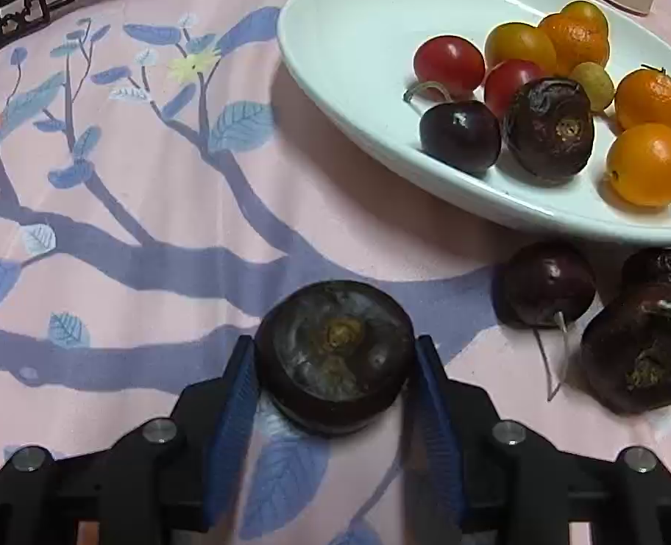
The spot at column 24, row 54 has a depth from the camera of 250 mm.
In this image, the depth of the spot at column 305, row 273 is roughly 147 mm.
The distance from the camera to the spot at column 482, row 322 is 140 mm.
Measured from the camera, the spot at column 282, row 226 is 158 mm away.
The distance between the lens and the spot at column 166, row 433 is 80 mm.
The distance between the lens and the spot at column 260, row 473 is 110 mm.
